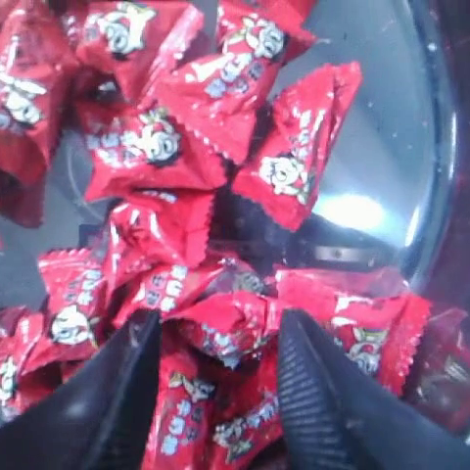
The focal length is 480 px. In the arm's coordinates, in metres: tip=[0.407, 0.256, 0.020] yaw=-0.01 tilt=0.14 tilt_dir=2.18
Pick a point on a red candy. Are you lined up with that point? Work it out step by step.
Red candy: pixel (225, 333)
Spot straight below the gripper: (223, 325)
Offset right in the image: about 0.001 m
Offset up in the image: about -0.002 m
Image right, in the arm's axes = (cos(yaw), sin(yaw)) = (cos(-0.01), sin(-0.01)) = (1.000, -0.010)
Image up, in the arm's axes = (-sin(yaw), cos(yaw)) = (0.010, 1.000)
Move = offset right * image right + offset up * image up = 0.001 * (1.000, -0.010) + (-0.002) * (0.010, 1.000) = (0.001, -0.002) m
Goal = tip + move = (0.407, 0.256) + (0.001, -0.002) = (0.408, 0.254) m
Length of the move = sqrt(0.001^2 + (-0.002)^2) = 0.002 m
Lined up (within 0.02 m)? 0.002 < 0.02, so yes
